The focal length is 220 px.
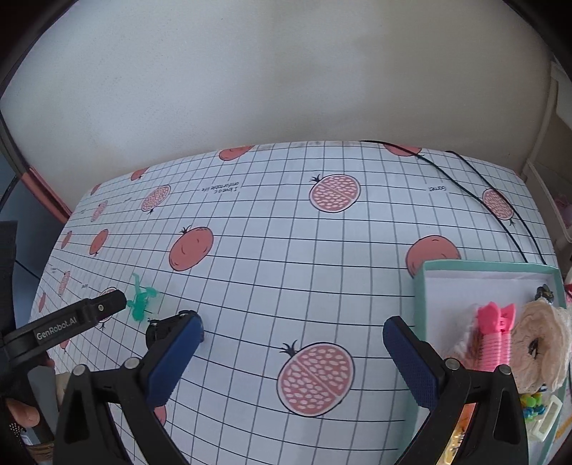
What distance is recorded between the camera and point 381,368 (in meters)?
0.169

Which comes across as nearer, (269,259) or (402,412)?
(402,412)

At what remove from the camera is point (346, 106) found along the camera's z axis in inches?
12.86

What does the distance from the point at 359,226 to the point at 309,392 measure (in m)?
0.197

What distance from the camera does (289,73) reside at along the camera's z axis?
294 millimetres

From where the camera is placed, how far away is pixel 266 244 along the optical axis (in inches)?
11.15

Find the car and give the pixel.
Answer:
[157,331]

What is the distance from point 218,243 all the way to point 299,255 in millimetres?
119

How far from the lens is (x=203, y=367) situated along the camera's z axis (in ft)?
0.705

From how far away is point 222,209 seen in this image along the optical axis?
0.337 meters

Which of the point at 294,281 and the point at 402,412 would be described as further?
the point at 294,281

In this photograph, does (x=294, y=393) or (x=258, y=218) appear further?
(x=258, y=218)

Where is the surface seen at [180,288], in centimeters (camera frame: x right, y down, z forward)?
(-14.7, 6.2, 27.7)

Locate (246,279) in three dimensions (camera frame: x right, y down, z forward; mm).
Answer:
(-49, 44, 264)

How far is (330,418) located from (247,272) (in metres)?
0.195

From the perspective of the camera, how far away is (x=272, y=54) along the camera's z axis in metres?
0.264

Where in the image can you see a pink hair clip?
[495, 336]

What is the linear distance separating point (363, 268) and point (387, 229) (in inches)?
2.34

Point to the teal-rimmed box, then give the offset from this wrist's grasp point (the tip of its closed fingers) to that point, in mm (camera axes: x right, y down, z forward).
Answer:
(465, 266), offset (193, -11, 50)

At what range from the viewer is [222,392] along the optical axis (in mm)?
194
